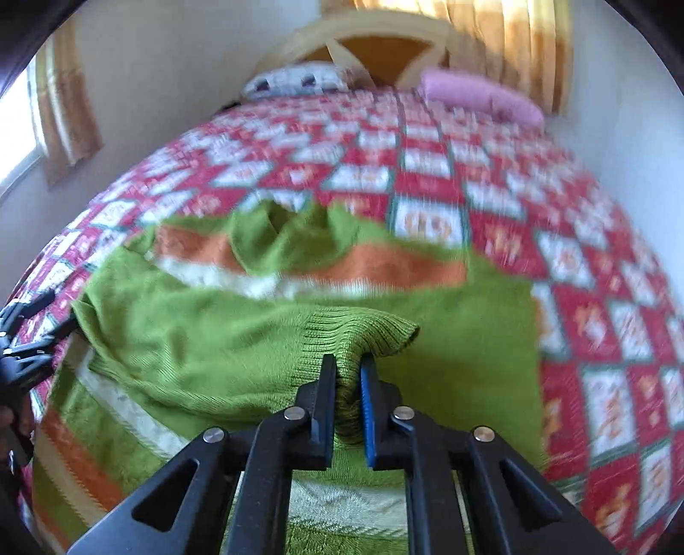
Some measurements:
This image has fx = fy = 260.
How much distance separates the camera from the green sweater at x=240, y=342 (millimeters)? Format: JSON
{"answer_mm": 163}
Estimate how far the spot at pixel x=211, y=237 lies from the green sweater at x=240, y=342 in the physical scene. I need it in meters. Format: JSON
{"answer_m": 0.156}
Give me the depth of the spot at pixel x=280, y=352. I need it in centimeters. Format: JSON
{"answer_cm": 14.9}
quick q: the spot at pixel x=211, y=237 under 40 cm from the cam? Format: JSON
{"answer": true}
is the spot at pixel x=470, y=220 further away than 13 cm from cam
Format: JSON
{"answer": true}
